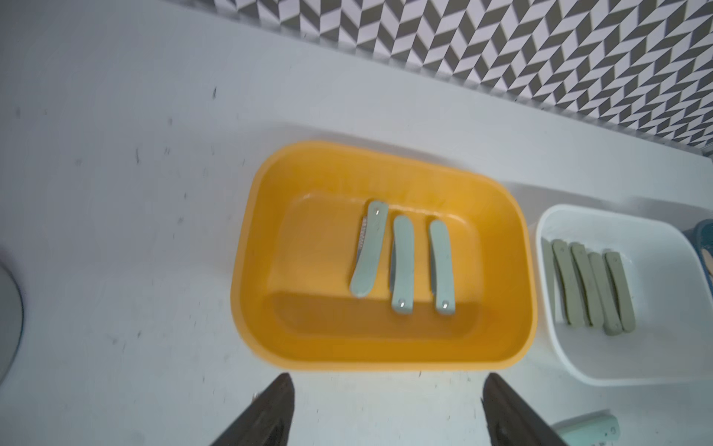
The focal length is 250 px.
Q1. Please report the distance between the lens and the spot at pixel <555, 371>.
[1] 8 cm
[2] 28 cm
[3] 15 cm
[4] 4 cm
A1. [2] 28 cm

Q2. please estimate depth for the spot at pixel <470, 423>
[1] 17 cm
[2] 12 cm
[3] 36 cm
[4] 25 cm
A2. [4] 25 cm

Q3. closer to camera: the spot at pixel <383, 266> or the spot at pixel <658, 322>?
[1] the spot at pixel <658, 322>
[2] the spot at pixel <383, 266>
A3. [2] the spot at pixel <383, 266>

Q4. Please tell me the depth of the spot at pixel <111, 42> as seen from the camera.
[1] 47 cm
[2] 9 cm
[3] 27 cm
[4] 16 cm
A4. [3] 27 cm

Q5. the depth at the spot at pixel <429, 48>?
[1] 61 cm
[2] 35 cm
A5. [2] 35 cm

